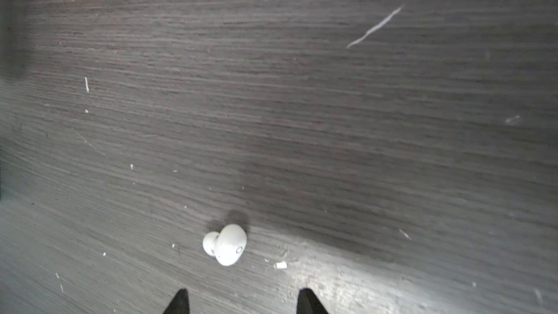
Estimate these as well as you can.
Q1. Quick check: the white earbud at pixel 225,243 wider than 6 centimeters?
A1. nope

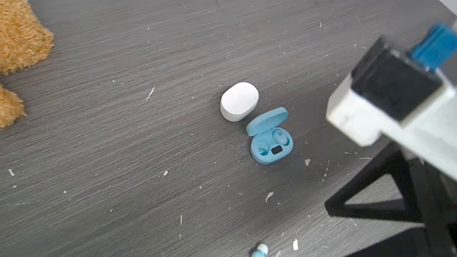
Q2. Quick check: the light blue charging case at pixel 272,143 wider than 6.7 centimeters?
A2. nope

